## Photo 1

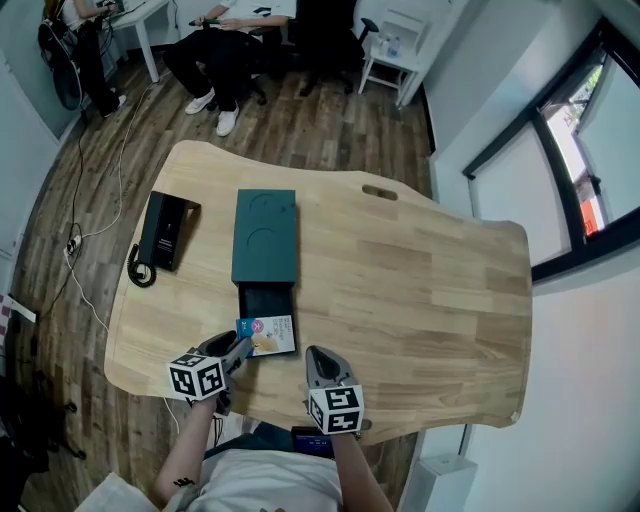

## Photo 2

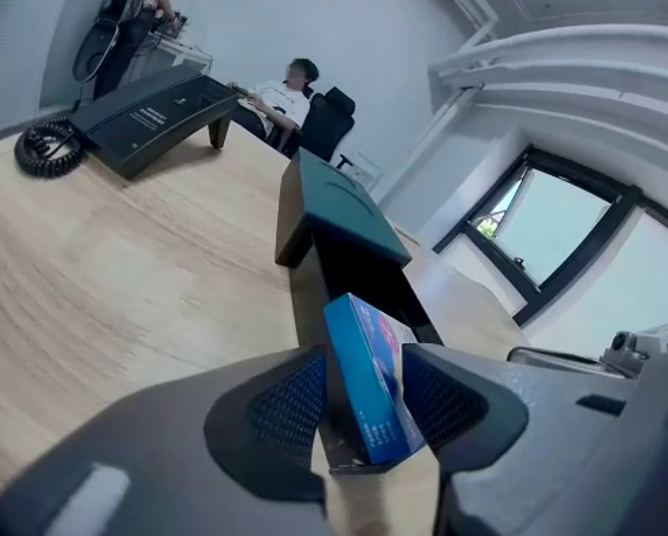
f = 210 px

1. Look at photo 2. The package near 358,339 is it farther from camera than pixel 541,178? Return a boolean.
false
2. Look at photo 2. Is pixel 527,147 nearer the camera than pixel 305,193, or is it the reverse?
pixel 305,193
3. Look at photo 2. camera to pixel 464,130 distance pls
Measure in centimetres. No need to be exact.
145 cm
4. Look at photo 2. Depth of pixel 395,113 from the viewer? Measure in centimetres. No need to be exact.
183 cm
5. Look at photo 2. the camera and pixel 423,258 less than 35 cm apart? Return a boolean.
false
